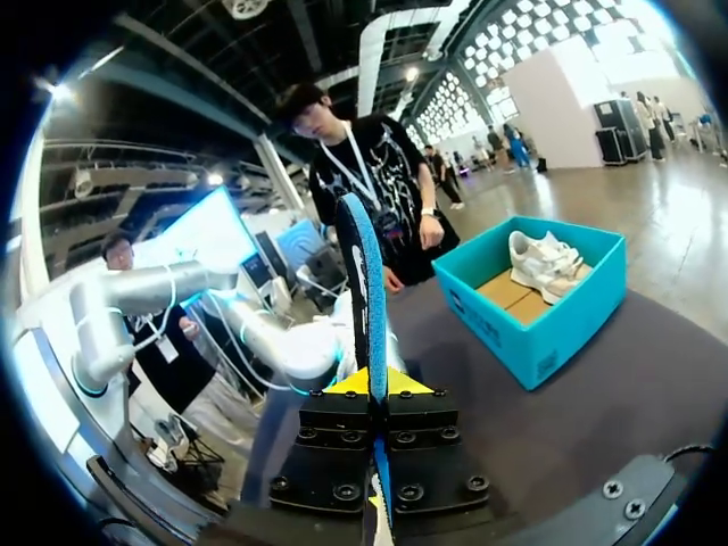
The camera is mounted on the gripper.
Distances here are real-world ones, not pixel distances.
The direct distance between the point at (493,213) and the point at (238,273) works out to 390 cm.
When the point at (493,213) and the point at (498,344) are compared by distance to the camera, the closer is the point at (498,344).
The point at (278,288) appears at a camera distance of 424 cm.
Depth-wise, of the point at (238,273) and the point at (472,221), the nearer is the point at (238,273).
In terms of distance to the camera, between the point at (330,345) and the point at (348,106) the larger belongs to the point at (348,106).
